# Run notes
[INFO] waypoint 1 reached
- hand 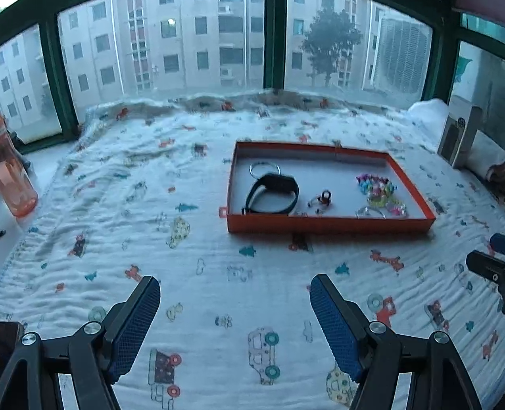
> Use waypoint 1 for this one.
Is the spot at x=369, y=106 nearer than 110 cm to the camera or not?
Yes.
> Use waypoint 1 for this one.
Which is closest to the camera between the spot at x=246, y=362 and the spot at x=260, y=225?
spot at x=246, y=362
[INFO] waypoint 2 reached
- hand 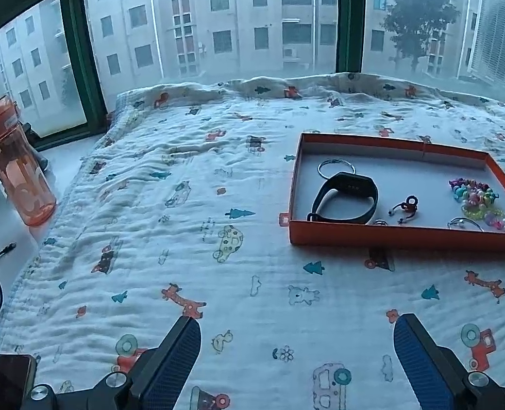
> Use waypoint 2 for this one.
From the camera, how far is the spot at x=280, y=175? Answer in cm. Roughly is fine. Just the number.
39
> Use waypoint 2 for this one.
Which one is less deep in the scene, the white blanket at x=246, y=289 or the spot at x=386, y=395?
spot at x=386, y=395
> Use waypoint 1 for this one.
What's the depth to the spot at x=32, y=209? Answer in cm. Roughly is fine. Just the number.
32
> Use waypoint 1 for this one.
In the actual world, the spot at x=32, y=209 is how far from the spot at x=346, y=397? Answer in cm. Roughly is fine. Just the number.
55
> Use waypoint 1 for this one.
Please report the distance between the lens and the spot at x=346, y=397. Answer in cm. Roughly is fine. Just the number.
15
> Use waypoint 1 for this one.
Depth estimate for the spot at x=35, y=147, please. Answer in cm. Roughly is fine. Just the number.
54
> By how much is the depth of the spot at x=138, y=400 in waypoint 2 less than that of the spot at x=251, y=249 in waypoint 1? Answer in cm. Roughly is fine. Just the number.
21
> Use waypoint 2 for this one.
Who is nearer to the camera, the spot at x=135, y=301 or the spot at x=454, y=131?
spot at x=135, y=301
